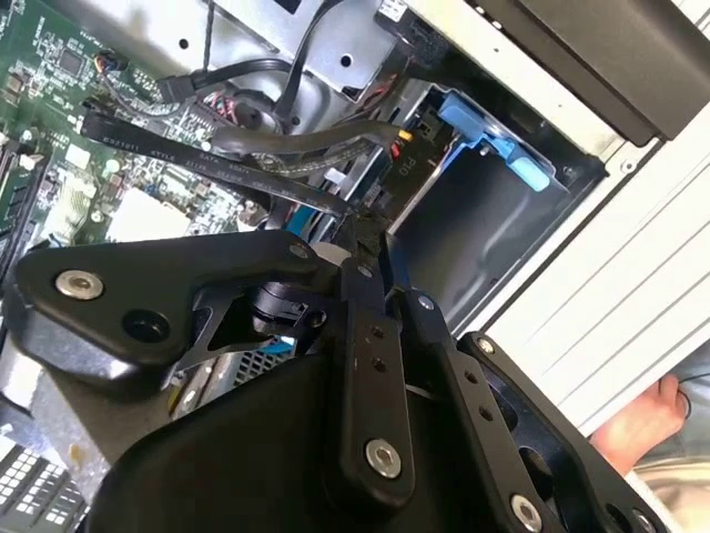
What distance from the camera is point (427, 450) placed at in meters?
0.078

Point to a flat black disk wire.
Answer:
[223,166]

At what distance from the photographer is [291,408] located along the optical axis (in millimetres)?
74

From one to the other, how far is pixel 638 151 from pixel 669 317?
30.1 cm

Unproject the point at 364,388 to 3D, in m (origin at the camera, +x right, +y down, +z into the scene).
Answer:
(0.002, 0.021, 0.075)

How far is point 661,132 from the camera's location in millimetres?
140

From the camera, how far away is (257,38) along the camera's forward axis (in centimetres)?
27.1

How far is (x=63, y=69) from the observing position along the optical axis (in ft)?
0.878

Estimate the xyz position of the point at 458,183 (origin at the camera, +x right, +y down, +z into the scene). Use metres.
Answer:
(0.064, -0.050, 0.268)

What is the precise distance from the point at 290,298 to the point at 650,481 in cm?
72.5

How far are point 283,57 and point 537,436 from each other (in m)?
0.259

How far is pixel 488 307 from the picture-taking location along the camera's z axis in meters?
0.176

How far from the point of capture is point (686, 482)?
60.4cm

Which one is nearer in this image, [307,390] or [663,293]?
[307,390]

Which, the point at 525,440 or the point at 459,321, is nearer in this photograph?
the point at 525,440

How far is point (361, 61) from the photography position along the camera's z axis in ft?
0.646

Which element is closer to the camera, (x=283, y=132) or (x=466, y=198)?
(x=466, y=198)

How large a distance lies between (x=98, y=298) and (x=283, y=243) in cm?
4.8
